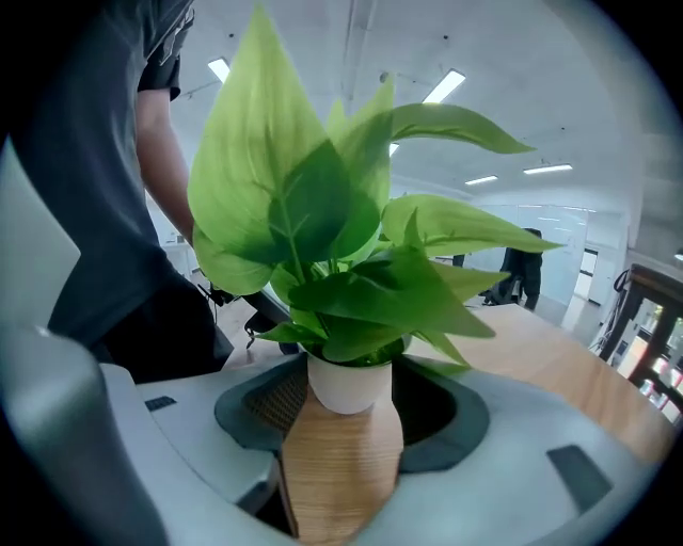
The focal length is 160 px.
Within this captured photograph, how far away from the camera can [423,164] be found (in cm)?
423.7

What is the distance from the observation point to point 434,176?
4380 mm

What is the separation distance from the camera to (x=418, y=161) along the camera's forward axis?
4.199 m
